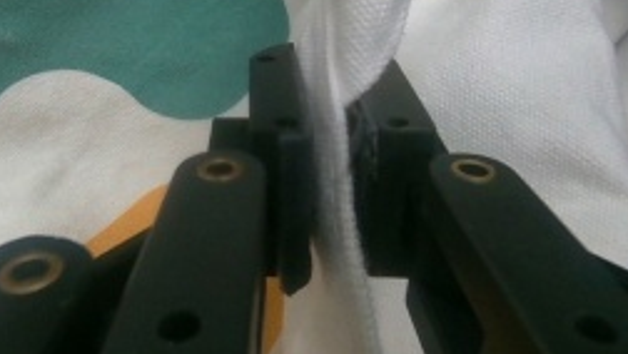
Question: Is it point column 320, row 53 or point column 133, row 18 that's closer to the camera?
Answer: point column 320, row 53

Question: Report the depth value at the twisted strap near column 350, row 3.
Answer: roughly 9.6 centimeters

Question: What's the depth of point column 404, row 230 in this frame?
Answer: roughly 8.9 centimeters

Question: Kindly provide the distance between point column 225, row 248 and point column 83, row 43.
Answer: roughly 14.1 centimeters

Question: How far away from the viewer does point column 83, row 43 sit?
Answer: roughly 17.6 centimeters

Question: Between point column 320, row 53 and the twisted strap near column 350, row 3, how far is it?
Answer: roughly 1.1 centimeters

